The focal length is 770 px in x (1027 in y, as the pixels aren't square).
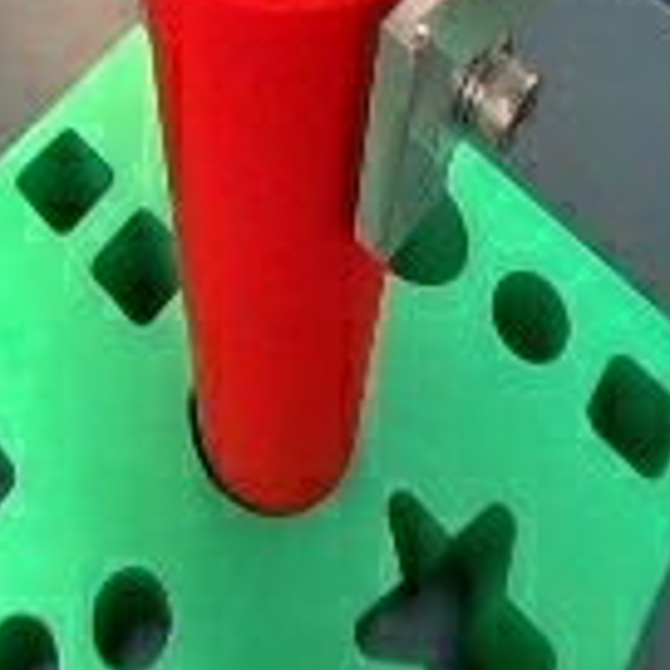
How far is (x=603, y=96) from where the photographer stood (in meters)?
0.379

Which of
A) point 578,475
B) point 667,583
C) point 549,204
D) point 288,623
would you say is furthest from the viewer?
point 549,204

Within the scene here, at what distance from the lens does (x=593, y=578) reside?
0.788 ft

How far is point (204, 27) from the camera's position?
108mm

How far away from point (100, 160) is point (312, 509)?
0.393 ft

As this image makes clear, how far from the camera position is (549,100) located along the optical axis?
1.225ft

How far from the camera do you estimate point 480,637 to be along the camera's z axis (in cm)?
25.7

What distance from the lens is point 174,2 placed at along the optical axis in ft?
0.359

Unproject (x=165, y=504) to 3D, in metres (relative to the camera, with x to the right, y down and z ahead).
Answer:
(-0.050, 0.038, 0.227)

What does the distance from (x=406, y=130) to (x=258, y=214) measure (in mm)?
31

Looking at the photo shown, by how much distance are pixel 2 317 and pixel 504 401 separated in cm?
16.3

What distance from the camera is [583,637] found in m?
0.234

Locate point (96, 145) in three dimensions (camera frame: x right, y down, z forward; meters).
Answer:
(-0.086, -0.051, 0.267)

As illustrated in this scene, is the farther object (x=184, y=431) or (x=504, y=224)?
(x=504, y=224)

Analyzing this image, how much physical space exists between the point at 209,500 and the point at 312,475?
1.40 inches

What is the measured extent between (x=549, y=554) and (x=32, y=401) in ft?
0.524

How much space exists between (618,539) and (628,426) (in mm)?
50

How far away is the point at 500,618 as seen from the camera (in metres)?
0.242

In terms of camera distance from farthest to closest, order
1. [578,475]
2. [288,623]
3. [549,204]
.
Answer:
[549,204]
[578,475]
[288,623]

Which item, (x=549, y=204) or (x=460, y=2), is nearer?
(x=460, y=2)

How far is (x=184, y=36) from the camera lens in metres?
0.112

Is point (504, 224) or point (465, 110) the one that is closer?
point (465, 110)

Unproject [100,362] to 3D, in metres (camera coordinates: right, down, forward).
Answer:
(-0.074, 0.006, 0.239)
